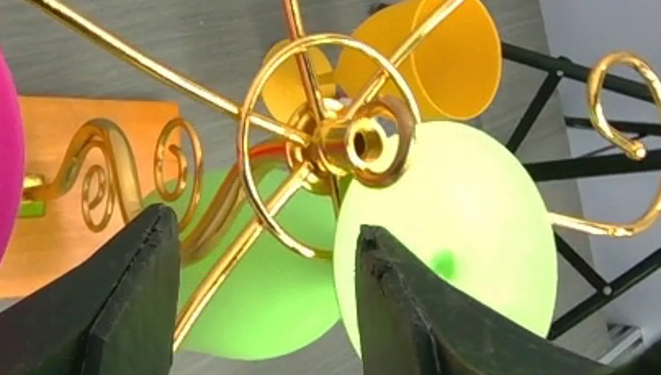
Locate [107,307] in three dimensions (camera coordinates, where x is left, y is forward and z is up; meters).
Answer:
(0.029, 0.090, -0.015)

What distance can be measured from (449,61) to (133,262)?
0.409m

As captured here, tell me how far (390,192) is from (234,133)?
360 mm

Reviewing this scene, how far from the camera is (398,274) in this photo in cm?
10.6

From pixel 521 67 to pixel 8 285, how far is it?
55.5 cm

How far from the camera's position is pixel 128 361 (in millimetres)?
91

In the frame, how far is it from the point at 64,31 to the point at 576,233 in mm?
594

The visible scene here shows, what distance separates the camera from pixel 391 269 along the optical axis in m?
0.109

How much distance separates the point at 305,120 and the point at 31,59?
32.3cm

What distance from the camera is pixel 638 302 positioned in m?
0.867

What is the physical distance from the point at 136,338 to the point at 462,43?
42.0 centimetres

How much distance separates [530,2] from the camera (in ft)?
2.535

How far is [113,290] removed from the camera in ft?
0.316

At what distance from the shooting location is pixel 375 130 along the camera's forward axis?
169 mm

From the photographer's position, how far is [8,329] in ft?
0.267

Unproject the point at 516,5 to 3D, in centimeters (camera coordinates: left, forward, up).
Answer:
(-19.6, 75.6, 19.4)

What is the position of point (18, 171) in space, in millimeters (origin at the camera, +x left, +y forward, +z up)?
(50, 110, 3)

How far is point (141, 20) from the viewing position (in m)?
0.485
